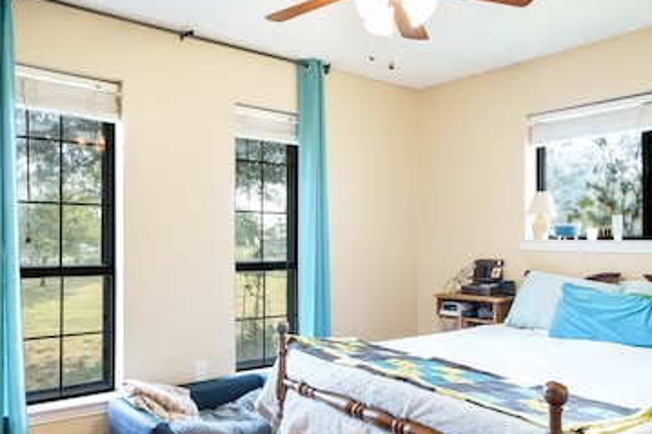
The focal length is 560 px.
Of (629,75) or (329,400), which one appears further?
(629,75)

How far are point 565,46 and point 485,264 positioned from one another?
1.62 meters

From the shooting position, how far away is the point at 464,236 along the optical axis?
4.50 m

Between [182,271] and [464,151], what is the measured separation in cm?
240

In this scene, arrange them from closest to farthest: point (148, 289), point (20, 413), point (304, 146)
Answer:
point (20, 413), point (148, 289), point (304, 146)

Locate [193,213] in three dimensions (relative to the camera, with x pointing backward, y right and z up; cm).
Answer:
(-366, -85, 2)

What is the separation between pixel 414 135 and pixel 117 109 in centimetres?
253

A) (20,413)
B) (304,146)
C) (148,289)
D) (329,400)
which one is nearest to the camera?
(329,400)

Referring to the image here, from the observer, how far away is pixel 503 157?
4215 mm

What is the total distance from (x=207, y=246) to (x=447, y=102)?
234 centimetres

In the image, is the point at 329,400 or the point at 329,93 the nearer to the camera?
the point at 329,400

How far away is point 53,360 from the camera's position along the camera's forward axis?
3293 millimetres

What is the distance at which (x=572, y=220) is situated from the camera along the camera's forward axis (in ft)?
13.1

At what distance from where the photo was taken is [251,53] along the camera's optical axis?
3.96 metres

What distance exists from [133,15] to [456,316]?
298 cm

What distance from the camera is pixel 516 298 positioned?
12.5 ft

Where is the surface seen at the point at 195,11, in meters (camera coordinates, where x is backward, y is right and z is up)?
(-3.32, -0.75, 1.18)

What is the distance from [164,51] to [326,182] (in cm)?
140

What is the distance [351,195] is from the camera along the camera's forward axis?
447 centimetres

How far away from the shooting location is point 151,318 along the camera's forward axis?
11.4ft

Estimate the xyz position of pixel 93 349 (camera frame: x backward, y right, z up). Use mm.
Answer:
(-3425, -1401, -805)

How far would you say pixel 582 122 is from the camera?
12.4 feet

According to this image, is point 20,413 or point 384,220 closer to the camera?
point 20,413
